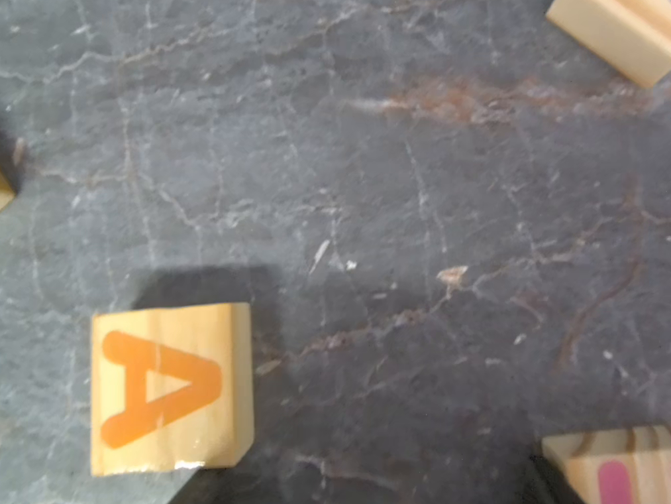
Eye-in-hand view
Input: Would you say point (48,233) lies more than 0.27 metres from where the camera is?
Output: no
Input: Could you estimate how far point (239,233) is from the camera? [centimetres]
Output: 11.1 centimetres
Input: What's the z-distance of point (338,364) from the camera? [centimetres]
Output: 10.5 centimetres
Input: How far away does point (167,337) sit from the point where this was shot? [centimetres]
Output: 9.7 centimetres
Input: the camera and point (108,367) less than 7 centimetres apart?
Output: no
